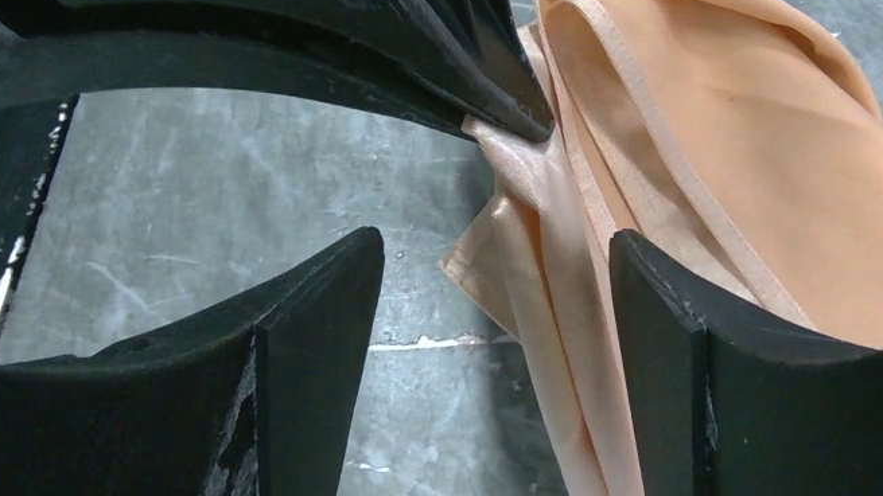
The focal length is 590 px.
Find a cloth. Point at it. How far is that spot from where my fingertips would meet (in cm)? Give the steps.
Where the fingertips would meet: at (495, 244), depth ≈ 14.9 cm
Cloth: at (723, 149), depth ≈ 18.9 cm
Ahead = object depth − fingertip depth = 18.9 − 14.9 = 4.0 cm
Right of the fingertips ≈ 7.2 cm
Down from the fingertips ≈ -2.5 cm
Straight-line distance = √(ahead² + right² + down²) = √(4.0² + 7.2² + (-2.5)²) = 8.6 cm
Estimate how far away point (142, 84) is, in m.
0.096
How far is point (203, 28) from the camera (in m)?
0.090
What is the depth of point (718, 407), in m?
0.067
